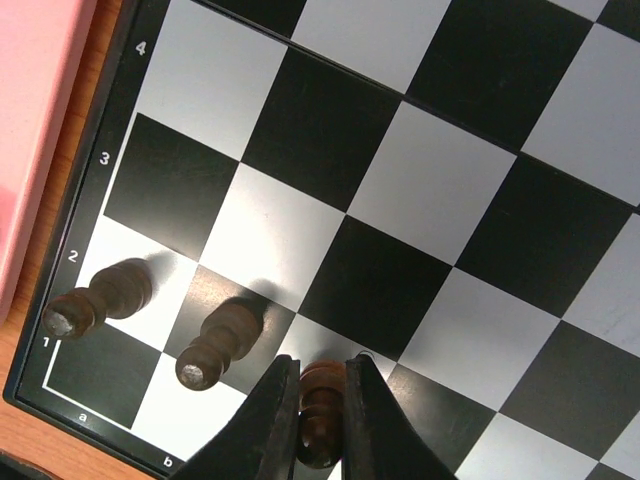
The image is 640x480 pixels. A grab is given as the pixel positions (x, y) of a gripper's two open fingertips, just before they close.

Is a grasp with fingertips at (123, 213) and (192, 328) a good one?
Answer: No

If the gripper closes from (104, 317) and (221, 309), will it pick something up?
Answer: No

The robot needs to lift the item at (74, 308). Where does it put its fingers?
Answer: [[83, 236], [149, 348]]

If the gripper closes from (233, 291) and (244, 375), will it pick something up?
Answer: Yes

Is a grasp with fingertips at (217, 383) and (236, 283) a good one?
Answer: Yes

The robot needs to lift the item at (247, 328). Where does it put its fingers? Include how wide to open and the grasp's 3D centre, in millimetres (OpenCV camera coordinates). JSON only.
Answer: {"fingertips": [[224, 388], [225, 275]], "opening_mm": 34, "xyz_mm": [-26, 26, 108]}

